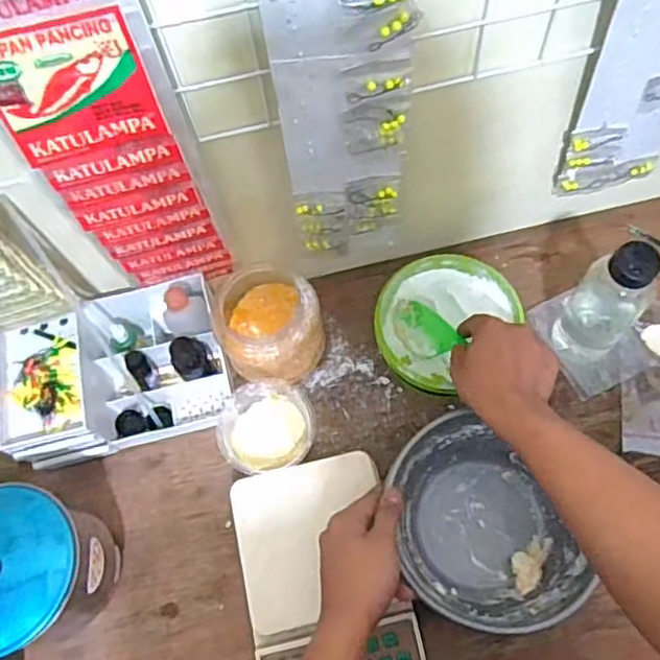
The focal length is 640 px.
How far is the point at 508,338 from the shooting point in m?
0.57

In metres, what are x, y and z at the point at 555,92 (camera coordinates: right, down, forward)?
(0.210, -0.221, 0.600)

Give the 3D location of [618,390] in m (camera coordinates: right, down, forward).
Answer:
(0.319, 0.066, 0.712)

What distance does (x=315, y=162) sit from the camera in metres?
0.55

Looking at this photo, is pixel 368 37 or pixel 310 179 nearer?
pixel 368 37

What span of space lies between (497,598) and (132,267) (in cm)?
48.4

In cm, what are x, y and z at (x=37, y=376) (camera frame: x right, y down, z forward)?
(-30.4, 4.8, 67.0)

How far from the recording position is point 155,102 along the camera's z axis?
1.413 feet

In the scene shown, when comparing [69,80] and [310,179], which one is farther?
[310,179]

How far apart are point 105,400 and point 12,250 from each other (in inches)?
9.35

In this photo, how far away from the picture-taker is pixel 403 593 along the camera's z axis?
55.4cm

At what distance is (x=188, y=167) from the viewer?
1.653 feet

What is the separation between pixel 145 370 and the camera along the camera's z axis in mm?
716

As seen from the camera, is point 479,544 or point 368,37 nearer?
point 368,37

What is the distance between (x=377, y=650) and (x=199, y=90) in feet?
1.70

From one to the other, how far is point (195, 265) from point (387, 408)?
0.26 metres

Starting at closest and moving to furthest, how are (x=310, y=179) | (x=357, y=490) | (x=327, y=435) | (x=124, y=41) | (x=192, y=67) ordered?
1. (x=124, y=41)
2. (x=192, y=67)
3. (x=310, y=179)
4. (x=357, y=490)
5. (x=327, y=435)

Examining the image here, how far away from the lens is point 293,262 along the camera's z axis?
28.17 inches

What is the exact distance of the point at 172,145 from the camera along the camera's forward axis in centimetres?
47.0

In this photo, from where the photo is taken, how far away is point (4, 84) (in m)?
0.40

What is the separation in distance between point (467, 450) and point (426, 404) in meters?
0.07

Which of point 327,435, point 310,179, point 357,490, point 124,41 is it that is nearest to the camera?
point 124,41

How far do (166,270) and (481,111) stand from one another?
0.35 m
